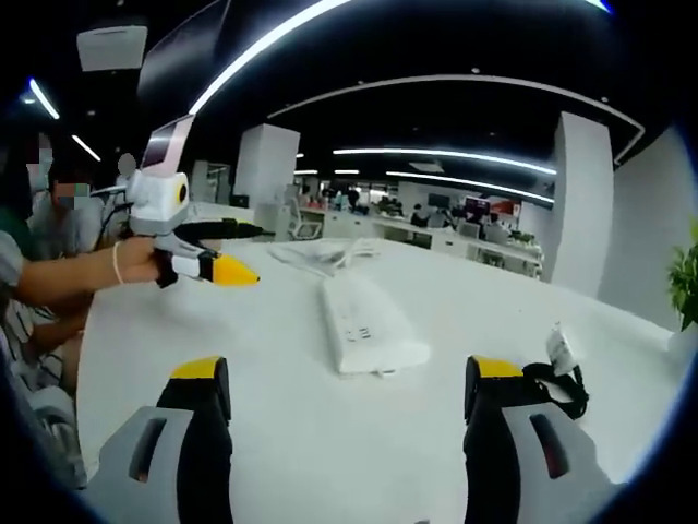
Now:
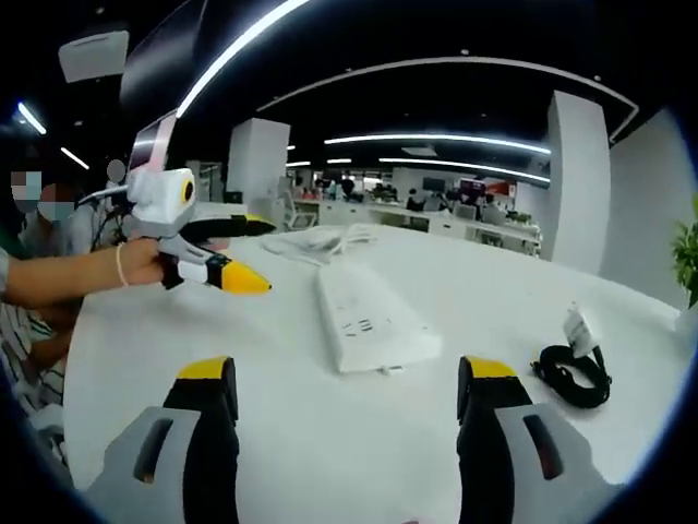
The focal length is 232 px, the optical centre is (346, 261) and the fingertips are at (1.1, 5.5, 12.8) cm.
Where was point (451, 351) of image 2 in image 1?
[441, 359]
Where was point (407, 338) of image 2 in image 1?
[401, 346]
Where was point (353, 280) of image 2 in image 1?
[355, 290]
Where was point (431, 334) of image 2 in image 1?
[423, 343]
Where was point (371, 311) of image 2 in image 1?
[370, 320]
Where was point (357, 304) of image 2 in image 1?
[357, 312]
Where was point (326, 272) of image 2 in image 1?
[330, 283]
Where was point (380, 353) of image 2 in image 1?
[376, 357]
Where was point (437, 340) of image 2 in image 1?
[429, 348]
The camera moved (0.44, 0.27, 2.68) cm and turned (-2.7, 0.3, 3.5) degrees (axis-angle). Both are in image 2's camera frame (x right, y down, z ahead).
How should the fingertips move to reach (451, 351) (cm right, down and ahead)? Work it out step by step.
In image 1: (441, 359)
Lens distortion: too large to triangulate
Depth by eye ≈ 20.0 cm
Right of the camera ≈ 10.3 cm
Down from the camera ≈ 8.8 cm
Offset = (right, down, depth) − fingertips = (10.3, 8.8, 20.0) − (1.1, 5.5, 12.8) = (9.2, 3.3, 7.2) cm
Between the fingers? no
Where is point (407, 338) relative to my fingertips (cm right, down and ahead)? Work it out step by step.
In image 1: (401, 346)
Lens distortion: small
Without the rotation = (401, 346) rotated by (2.7, -0.3, -3.5) degrees = (404, 330)
Parallax in y = 330 − 338 = -8 px, too small to triangulate
Depth by eye ≈ 17.7 cm
Right of the camera ≈ 5.0 cm
Down from the camera ≈ 6.3 cm
Offset = (right, down, depth) − fingertips = (5.0, 6.3, 17.7) − (1.1, 5.5, 12.8) = (3.9, 0.8, 4.9) cm
Between the fingers? no
